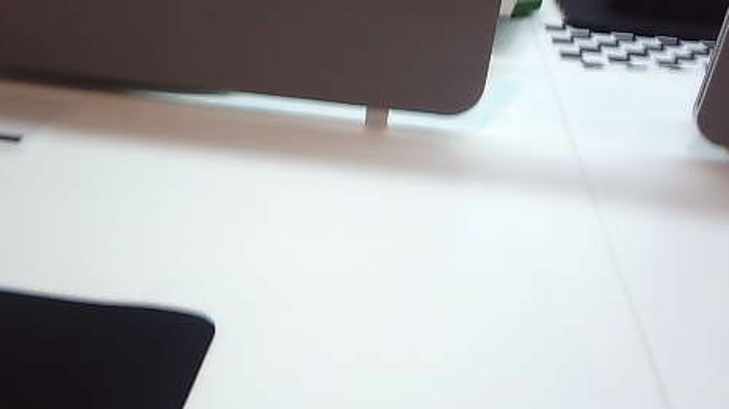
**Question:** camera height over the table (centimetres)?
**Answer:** about 29 cm

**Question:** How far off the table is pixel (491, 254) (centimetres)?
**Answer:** about 0 cm

